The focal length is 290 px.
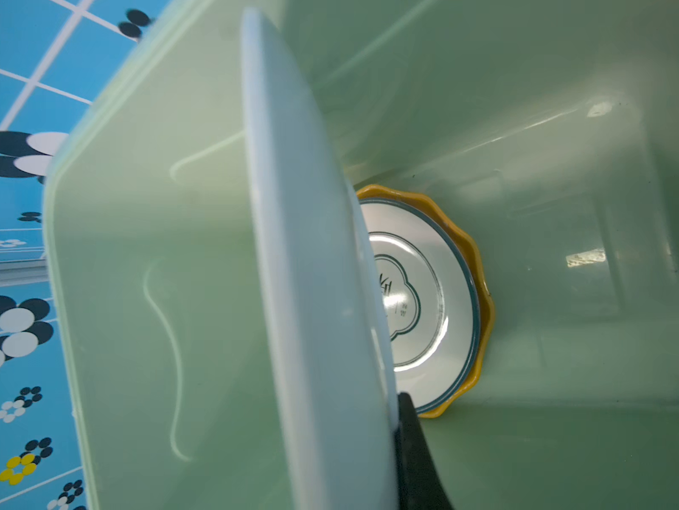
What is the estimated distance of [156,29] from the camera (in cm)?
10.5

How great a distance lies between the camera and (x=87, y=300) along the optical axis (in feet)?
0.619

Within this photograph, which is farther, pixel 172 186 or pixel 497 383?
pixel 497 383

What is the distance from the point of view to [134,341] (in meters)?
0.201

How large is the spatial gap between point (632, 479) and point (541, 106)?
21.1 centimetres

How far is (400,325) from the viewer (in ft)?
0.758

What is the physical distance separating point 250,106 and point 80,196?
18.1 centimetres

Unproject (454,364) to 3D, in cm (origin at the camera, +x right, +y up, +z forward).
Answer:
(8.8, -7.7, 20.7)

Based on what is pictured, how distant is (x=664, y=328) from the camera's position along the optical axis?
16.2 centimetres

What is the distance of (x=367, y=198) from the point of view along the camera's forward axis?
231mm

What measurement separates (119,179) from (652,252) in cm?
33.2

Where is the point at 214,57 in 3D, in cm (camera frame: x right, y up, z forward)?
(-4.6, 6.8, 11.0)

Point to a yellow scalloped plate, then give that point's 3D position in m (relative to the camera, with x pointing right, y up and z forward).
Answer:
(483, 282), at (0.105, -0.018, 0.195)

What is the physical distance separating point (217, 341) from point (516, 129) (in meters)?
0.276

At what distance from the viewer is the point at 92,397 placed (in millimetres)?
185

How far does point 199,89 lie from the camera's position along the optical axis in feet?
0.407

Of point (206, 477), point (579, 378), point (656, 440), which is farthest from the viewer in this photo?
point (206, 477)

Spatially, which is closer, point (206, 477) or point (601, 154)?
point (601, 154)
